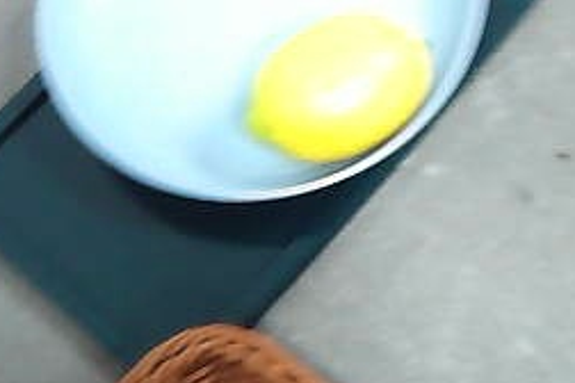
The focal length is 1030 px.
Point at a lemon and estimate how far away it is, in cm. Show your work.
Location: (350, 78)
Opposite edges: (294, 157), (386, 18)
Span in pixels = √((386 − 294)² + (157 − 18)²) = 167 px
Real span ≈ 6.8 cm
Distance from the camera = focal length × real span ÷ span in pixels = 1030 × 6.8 ÷ 167 = 41.9 cm
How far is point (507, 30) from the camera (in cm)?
46.8
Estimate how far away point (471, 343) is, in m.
0.426
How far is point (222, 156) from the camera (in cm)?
46.6
